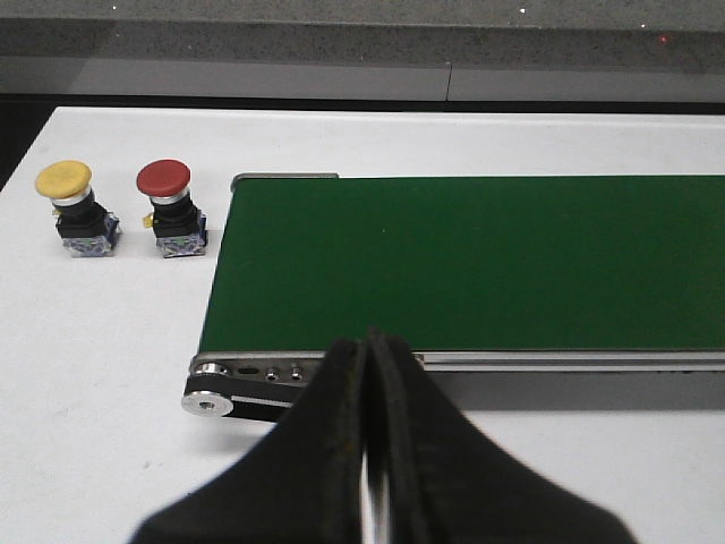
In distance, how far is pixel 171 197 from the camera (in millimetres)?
406

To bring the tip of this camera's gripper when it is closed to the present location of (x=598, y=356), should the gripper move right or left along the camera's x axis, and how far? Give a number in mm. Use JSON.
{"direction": "right", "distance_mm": 134}

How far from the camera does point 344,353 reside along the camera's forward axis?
0.332 feet

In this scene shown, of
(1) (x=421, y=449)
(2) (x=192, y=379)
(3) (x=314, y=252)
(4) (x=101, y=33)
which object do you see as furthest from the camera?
(4) (x=101, y=33)

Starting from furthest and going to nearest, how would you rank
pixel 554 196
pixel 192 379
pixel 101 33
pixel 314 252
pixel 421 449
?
pixel 101 33, pixel 554 196, pixel 314 252, pixel 192 379, pixel 421 449

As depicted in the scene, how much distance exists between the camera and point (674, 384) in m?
0.381

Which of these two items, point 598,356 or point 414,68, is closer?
point 598,356

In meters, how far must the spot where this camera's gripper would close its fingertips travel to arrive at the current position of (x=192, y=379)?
0.212

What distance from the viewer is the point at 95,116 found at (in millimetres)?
581

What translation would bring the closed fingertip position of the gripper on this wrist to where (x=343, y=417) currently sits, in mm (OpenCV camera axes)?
(-2, -9, -38)

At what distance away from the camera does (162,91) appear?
0.588 metres

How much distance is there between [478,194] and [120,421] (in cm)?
28.6

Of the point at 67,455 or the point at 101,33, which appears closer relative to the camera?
the point at 67,455

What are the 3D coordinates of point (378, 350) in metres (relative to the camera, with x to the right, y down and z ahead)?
(0.003, 0.019, 0.103)

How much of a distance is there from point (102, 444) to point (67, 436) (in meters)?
0.024

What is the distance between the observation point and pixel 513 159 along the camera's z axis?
1.772ft

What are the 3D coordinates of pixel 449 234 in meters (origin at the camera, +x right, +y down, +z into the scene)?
(0.058, -0.010, 0.379)

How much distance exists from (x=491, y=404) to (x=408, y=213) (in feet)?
0.458

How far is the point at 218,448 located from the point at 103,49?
1.344 feet

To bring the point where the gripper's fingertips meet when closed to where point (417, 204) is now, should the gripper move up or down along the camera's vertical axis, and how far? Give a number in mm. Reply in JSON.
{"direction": "up", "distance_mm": 65}

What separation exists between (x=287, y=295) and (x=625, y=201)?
24.9 centimetres

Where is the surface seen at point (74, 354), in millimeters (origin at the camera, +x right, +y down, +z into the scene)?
(-202, 73, 393)

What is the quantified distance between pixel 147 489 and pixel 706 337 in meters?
0.338

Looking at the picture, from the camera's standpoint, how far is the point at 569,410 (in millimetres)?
368

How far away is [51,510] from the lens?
324mm

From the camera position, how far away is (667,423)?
363 millimetres

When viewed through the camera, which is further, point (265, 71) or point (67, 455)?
point (265, 71)
